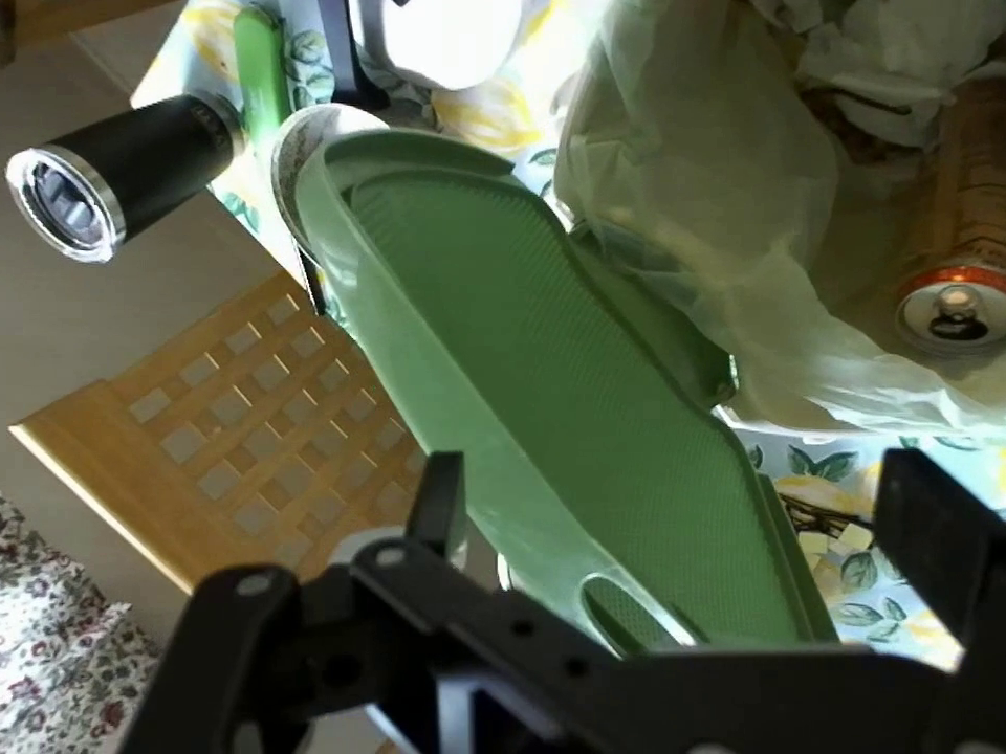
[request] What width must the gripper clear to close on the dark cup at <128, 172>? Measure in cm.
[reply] 9.3 cm.
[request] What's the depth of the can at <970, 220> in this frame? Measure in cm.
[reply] 36.1 cm.
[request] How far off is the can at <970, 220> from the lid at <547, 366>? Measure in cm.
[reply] 22.8 cm.
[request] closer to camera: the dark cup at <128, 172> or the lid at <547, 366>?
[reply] The lid.
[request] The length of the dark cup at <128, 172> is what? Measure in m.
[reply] 0.174 m.
